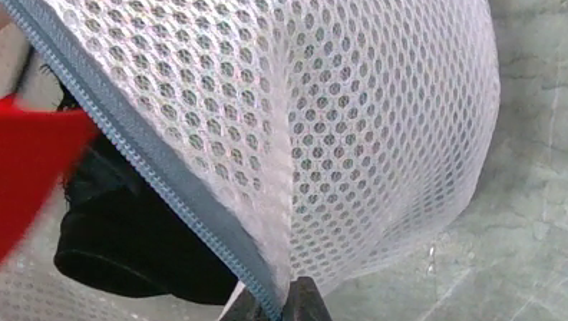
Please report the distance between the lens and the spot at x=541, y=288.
220 mm.

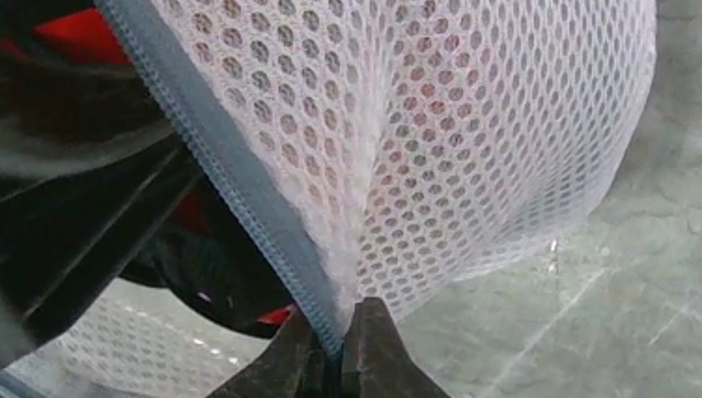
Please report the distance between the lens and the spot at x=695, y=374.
228 mm.

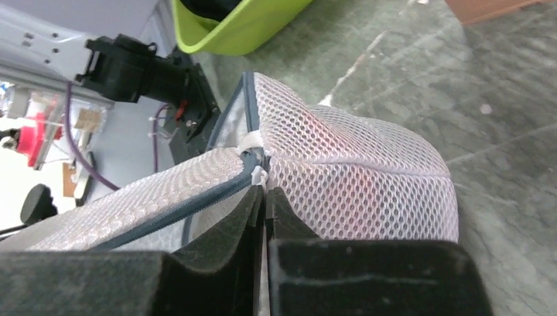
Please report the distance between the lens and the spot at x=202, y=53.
544 mm.

